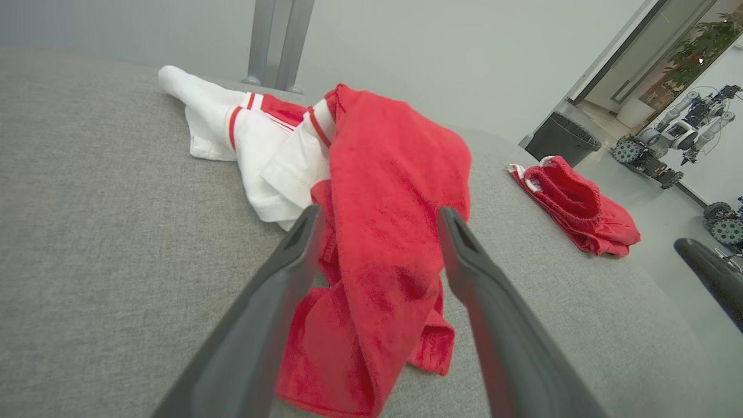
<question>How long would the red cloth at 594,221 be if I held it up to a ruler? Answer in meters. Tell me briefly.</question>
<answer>Taking its longest dimension, the red cloth at 594,221 measures about 0.173 m.</answer>
